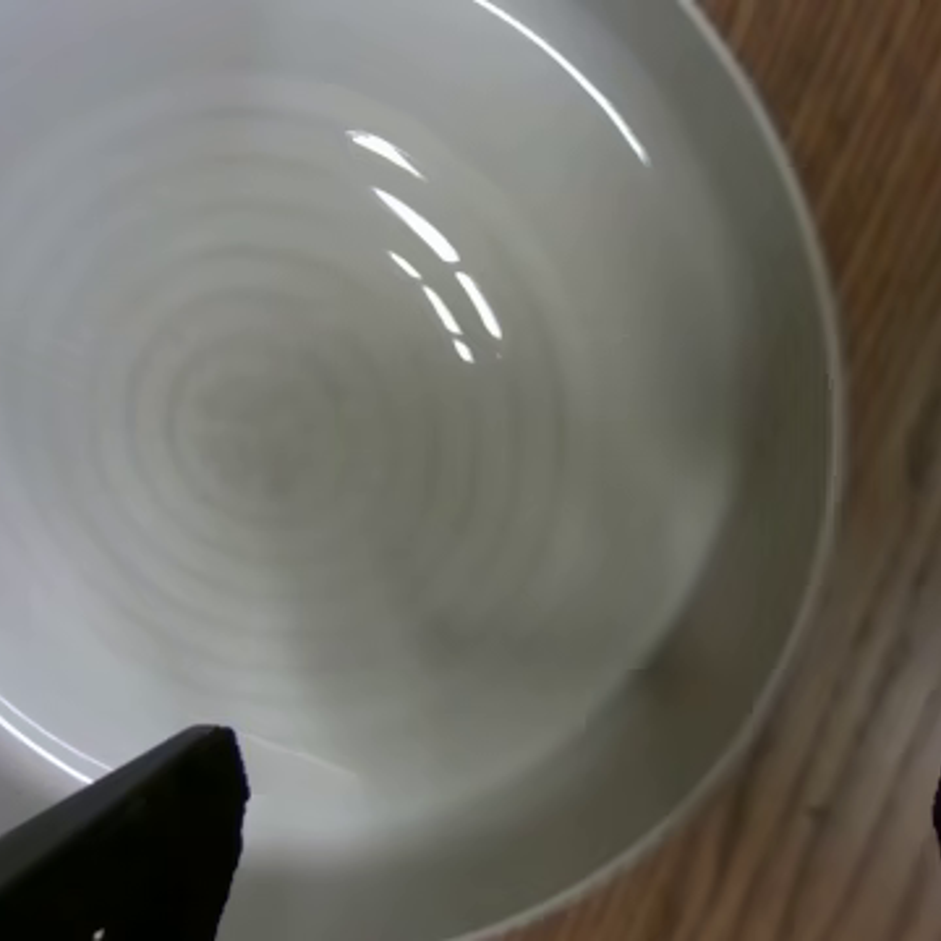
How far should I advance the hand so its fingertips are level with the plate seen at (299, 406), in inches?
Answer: 2.6in.
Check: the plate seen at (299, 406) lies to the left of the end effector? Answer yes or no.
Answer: Yes.
